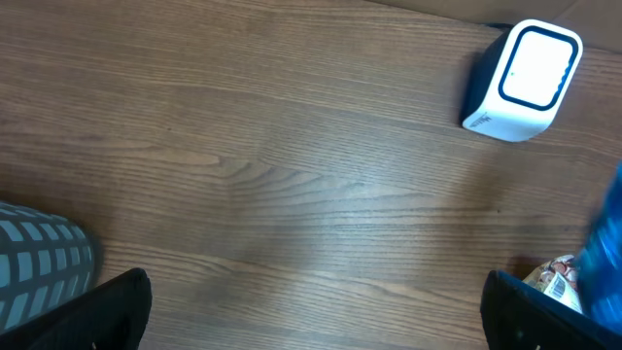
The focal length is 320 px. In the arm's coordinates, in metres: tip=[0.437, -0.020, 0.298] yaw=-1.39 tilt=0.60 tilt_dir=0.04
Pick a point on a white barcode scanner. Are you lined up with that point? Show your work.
White barcode scanner: pixel (526, 68)
Spot straight below the gripper: (287, 236)
Gap right in the image ≈ 0.271 m
Gap up in the image ≈ 0.196 m
Image right, in the arm's axes = (cos(yaw), sin(yaw)) = (cos(-1.39), sin(-1.39)) = (0.180, -0.984)
Image up, in the arm's axes = (-sin(yaw), cos(yaw)) = (0.984, 0.180)
Move = gap right × image right + gap up × image up = 0.271 × (0.180, -0.984) + 0.196 × (0.984, 0.180) = (0.242, -0.231) m
Goal = tip + move = (0.437, -0.020) + (0.242, -0.231) = (0.679, -0.251) m
Length of the move = √(0.242² + (-0.231)²) = 0.335 m
Lined up (within 0.02 m)? 0.335 ≥ 0.02, so no
